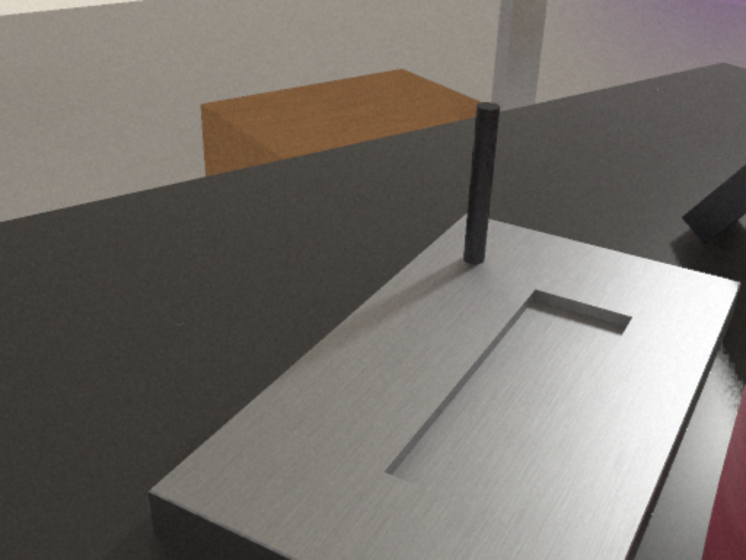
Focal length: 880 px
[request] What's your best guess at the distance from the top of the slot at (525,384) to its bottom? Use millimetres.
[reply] 5mm
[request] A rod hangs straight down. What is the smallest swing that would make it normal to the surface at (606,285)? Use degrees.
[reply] 0°
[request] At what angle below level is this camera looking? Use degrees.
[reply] 29°
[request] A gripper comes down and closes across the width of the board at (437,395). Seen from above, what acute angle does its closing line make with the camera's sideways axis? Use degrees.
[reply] 29°
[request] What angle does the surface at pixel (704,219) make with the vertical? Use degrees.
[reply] 0°
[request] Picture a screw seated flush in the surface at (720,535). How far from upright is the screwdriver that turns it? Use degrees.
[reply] 88°
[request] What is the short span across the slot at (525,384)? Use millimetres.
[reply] 38mm
